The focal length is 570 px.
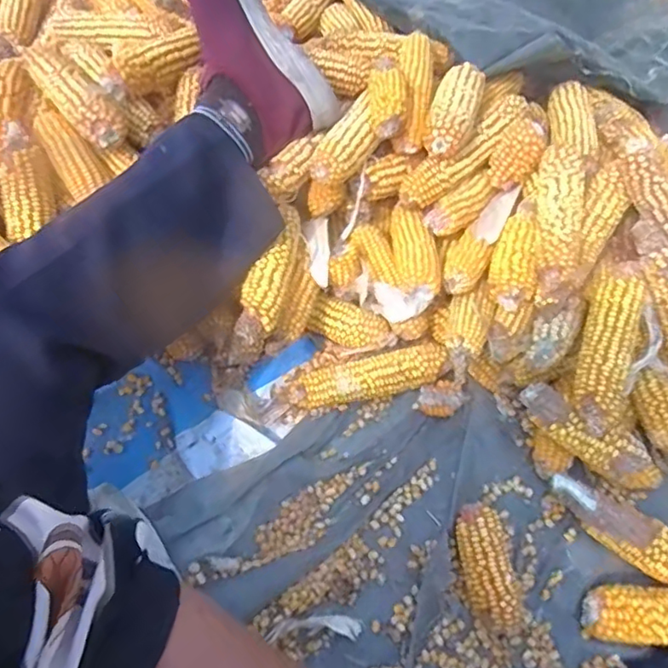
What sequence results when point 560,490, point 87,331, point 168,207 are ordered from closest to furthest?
point 87,331 → point 168,207 → point 560,490

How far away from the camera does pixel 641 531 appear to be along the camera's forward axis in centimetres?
55.8

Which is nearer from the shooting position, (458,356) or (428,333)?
(458,356)

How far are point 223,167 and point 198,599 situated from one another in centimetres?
40.3

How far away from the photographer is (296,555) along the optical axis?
0.583 metres

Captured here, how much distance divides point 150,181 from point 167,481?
30.7 cm

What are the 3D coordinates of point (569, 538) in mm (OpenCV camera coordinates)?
(248, 215, 598)

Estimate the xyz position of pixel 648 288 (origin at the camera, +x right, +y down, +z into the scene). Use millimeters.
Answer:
(332, -48, 599)

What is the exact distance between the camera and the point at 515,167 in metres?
0.653

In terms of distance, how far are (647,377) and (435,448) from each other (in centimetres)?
23.5

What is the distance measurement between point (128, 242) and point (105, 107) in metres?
0.204

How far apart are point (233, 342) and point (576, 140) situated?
1.502ft

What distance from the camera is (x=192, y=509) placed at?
57.4 cm

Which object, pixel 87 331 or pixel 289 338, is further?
pixel 289 338

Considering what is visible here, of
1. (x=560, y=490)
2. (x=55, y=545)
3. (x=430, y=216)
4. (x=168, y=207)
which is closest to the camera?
(x=55, y=545)

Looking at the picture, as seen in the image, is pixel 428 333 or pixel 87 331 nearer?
pixel 87 331

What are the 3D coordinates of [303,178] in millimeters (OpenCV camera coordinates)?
(-34, -176, 641)

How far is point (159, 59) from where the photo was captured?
0.630 meters

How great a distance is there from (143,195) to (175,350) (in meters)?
0.190

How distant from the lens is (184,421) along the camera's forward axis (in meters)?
0.630

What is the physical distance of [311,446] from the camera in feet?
2.047

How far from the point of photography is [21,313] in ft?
1.336

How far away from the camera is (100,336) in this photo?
1.449ft
